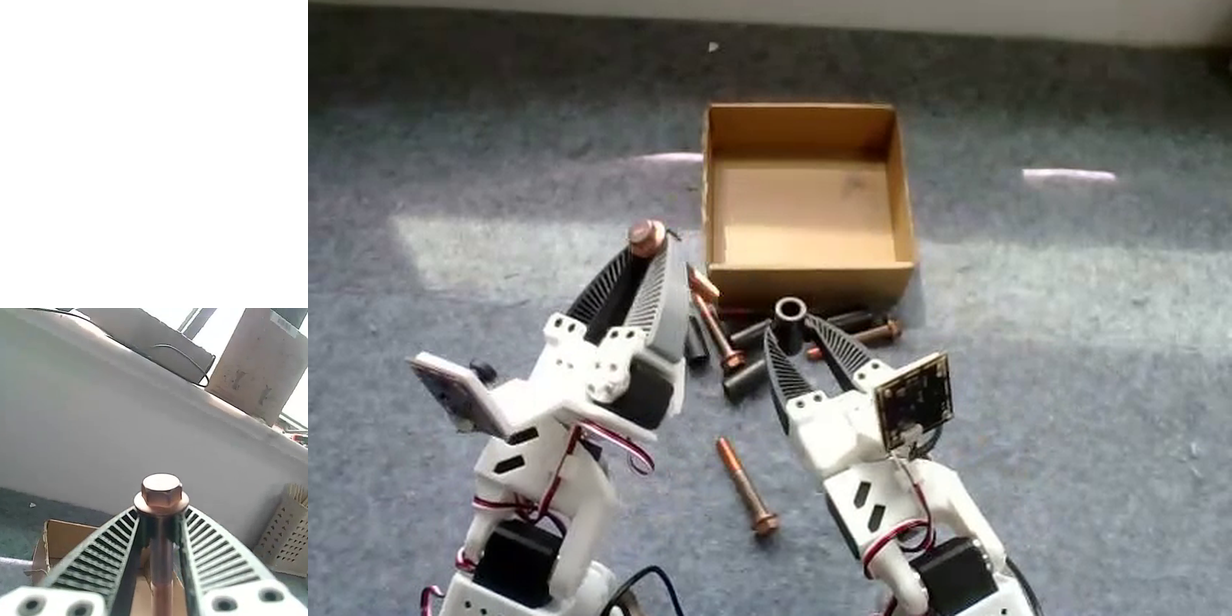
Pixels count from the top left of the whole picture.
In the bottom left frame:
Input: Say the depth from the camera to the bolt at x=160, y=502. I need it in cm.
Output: 11.8 centimetres.
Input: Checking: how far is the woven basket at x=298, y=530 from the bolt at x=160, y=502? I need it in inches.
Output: 23.0 inches.
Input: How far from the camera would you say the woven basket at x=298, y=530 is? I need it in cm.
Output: 60.1 centimetres.
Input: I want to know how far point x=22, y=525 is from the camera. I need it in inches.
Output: 15.8 inches.
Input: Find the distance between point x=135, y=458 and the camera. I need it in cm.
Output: 50.6 centimetres.
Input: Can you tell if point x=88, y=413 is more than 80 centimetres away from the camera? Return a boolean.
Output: False
